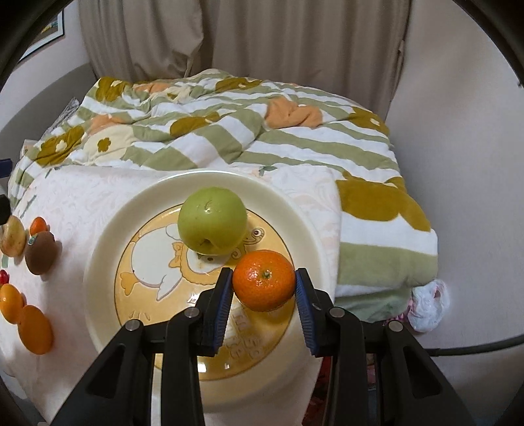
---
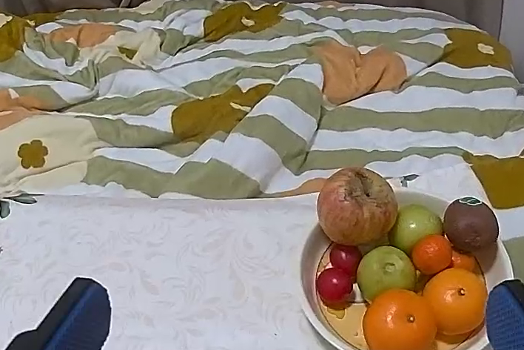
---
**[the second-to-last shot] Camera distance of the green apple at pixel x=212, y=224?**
~130 mm

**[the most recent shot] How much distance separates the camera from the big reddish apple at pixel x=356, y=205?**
~376 mm

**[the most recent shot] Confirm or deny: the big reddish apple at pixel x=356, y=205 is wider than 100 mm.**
No

